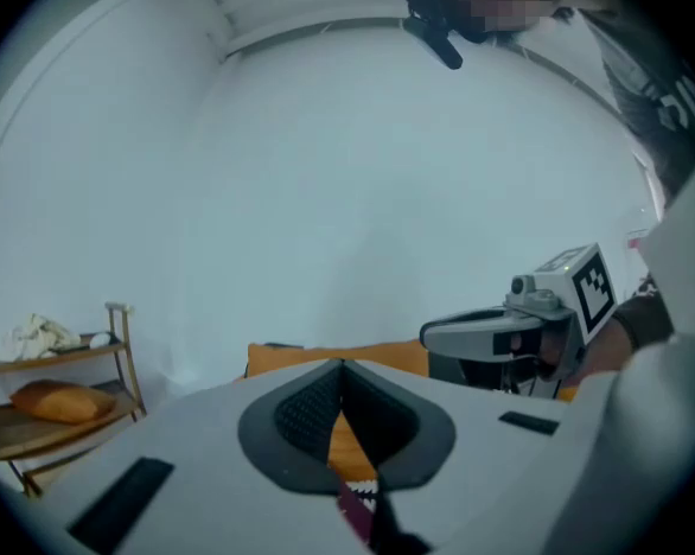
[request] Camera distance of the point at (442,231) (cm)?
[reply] 57.4 cm
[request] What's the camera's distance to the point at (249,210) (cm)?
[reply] 66.0 cm
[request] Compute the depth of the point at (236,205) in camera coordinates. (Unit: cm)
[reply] 66.7 cm
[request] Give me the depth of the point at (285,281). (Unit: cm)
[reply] 63.6 cm
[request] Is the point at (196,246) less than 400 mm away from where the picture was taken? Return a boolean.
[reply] false
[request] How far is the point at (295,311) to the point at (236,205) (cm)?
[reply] 53.0 cm
